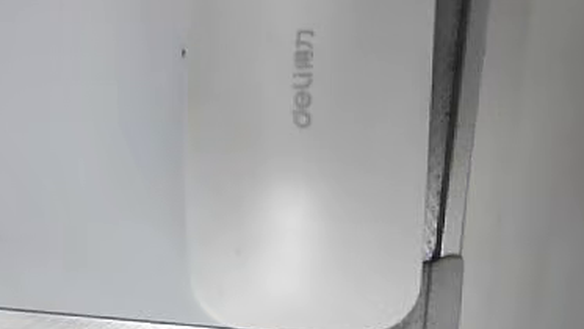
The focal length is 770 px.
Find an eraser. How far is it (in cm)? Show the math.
Pixel: (306, 157)
Endpoints: (187, 127), (426, 127)
Span in pixels = 426 − 187 = 239 px
True span ≈ 5.9 cm
Depth = focal length × true span ÷ span in pixels = 770 × 5.9 ÷ 239 = 19.0 cm
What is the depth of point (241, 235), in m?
0.198
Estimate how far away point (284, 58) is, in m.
0.187
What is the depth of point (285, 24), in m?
0.186
